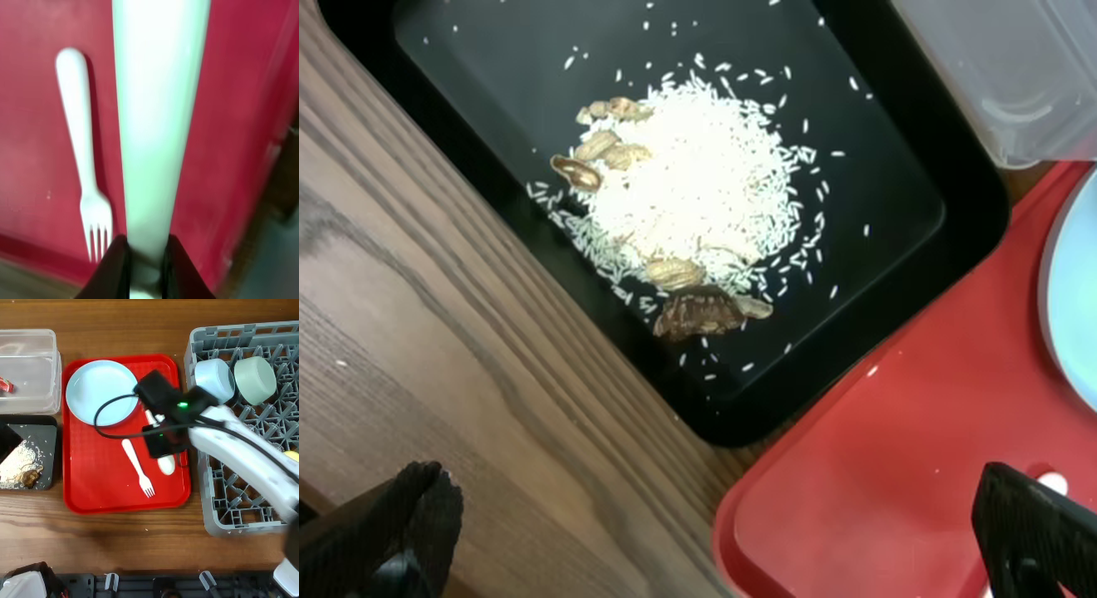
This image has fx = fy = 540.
what's the forward distance to the black tray @ [519, 100] from the fingertips along the gripper's axis
(Unit: cm)
Answer:
About 19.6 cm, forward only.
How far across, left or right, is the black tray @ [519, 100] from the jaws? (Unit: cm)
Answer:
9.2 cm left, approximately.
